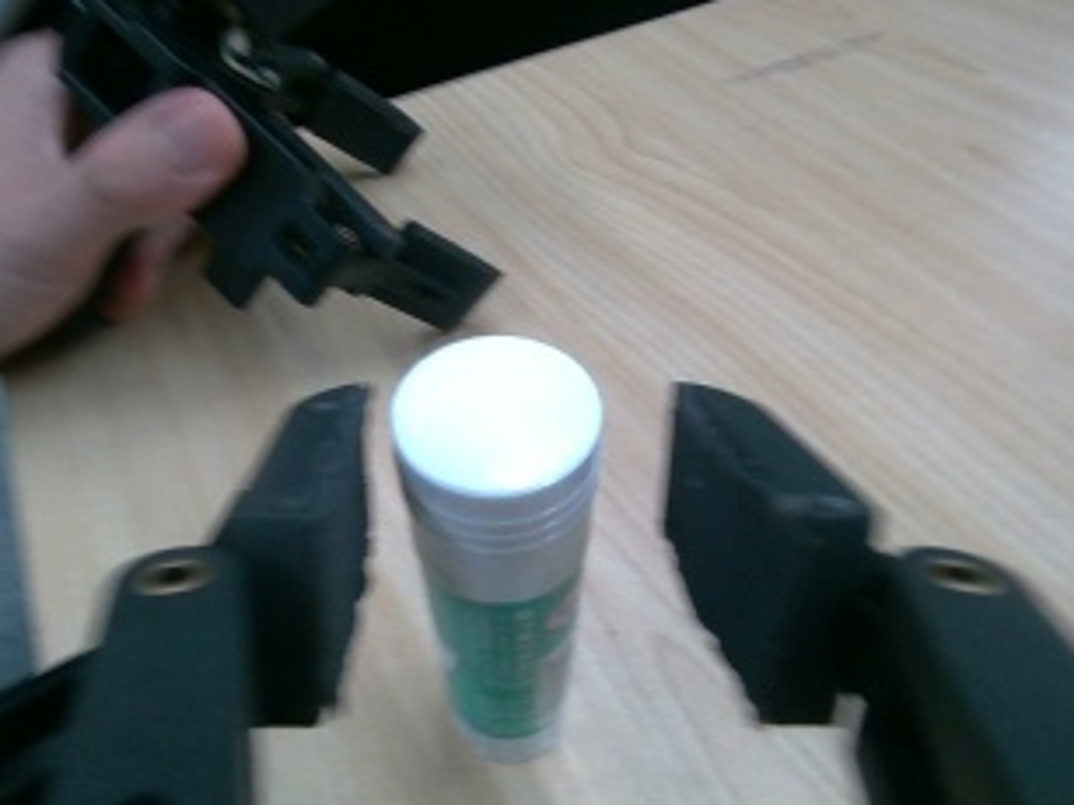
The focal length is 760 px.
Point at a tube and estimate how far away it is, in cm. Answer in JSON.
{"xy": [498, 519], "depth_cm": 7.8}
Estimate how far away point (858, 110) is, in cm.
31.1
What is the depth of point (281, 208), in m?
0.19
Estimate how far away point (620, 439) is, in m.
0.21
